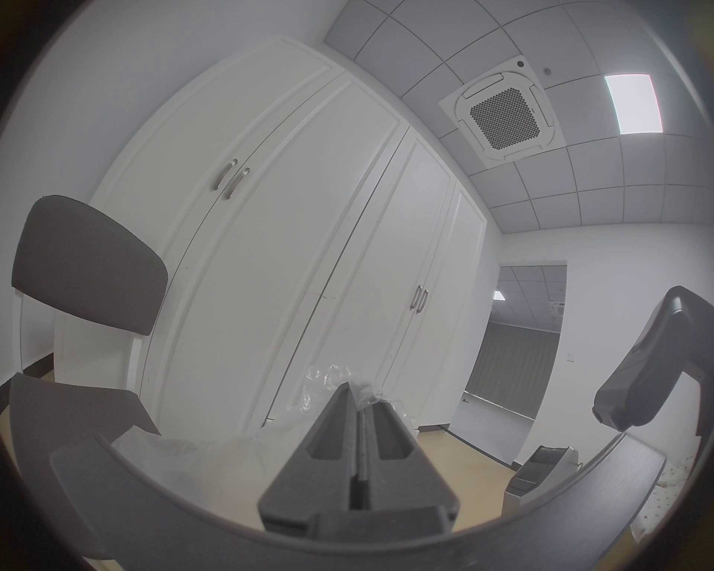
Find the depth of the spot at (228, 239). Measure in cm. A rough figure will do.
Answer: 45
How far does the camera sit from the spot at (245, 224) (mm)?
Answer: 471
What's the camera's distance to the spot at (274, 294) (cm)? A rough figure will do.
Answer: 52
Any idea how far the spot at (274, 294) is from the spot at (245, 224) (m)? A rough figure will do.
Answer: 0.21
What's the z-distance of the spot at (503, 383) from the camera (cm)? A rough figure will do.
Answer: 473
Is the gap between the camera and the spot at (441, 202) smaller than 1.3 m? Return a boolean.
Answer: True
